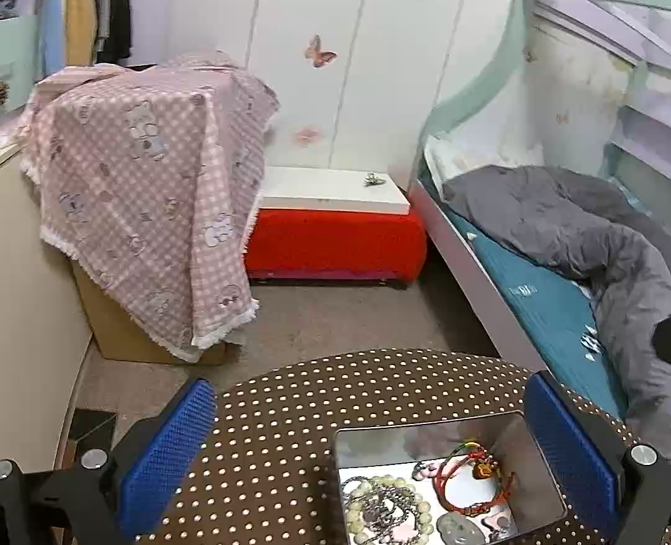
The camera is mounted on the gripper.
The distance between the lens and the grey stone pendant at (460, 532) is 223 millimetres.
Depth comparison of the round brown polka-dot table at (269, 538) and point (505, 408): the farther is point (505, 408).
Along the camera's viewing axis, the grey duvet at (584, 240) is 999 millimetres out.
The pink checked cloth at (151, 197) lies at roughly 788 millimetres from the camera.
